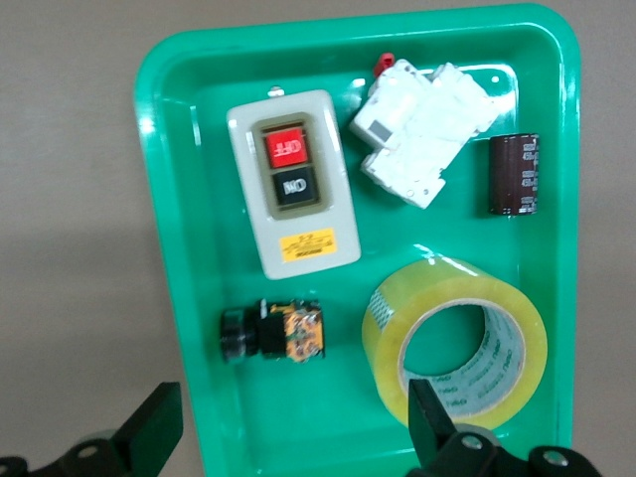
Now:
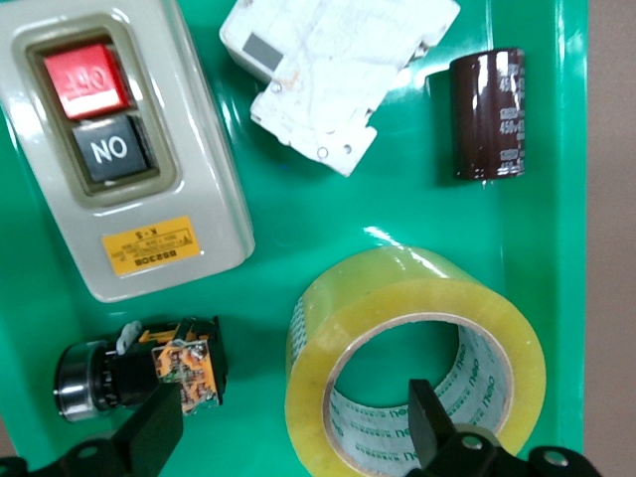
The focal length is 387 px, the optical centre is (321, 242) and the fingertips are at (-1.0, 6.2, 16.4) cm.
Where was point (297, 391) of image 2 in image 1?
[384, 347]
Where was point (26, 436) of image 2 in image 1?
[195, 369]
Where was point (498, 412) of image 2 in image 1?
[514, 373]
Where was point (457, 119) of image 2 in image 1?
[493, 174]
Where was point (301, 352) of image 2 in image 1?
[389, 320]
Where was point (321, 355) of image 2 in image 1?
[401, 323]
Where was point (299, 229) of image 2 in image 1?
[380, 241]
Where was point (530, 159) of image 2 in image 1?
[540, 203]
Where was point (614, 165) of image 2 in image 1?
[599, 209]
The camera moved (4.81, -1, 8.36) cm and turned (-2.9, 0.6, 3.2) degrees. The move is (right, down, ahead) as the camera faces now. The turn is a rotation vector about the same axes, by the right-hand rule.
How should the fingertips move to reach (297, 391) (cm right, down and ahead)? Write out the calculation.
Same point in image 1: (384, 347)
Lens distortion: small
With the camera's turn undone = (384, 347) rotated by (2.9, -0.6, -3.2) degrees = (384, 323)
Disparity in x = 384 - 297 = 87 px
Pixels from centre = 384 - 321 = 63 px
Depth = (focal length · move right - pixels from centre · move ahead) / disparity = (387 · 4.81 - 63 · 8.36) / 87 = (1861.47 - 526.68) / 87 = 1334.79 / 87 = 15.3 cm
Right of the camera = (x - centre x) · depth / focal length = (297 - 321) · 15.3 / 387 = -0.9 cm
Down from the camera = (y - centre y) · depth / focal length = (391 - 242) · 15.3 / 387 = 5.9 cm
From the fingertips = (right, down, depth) - fingertips = (-0.9, 5.9, 15.3) - (-1.0, 6.2, 16.4) = (0.1, -0.3, -1.1) cm
Would closing now pinch that exact spot? yes
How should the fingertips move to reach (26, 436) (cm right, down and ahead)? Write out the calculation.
Same point in image 1: (195, 369)
Lens distortion: small
With the camera's turn undone = (195, 369) rotated by (2.9, -0.6, -3.2) degrees = (199, 355)
Disparity in x = 199 - 26 = 173 px
Pixels from centre = 199 - 321 = -122 px
Depth = (focal length · move right - pixels from centre · move ahead) / disparity = (387 · 4.81 - (-122) · 8.36) / 173 = (1861.47 - (-1019.92)) / 173 = 2881.39 / 173 = 16.7 cm
Right of the camera ≈ -12.9 cm
Down from the camera ≈ 8.5 cm
From the fingertips = (right, down, depth) - fingertips = (-12.9, 8.5, 16.7) - (-1.0, 6.2, 16.4) = (-11.9, 2.3, 0.3) cm
Would closing now pinch that exact spot? no
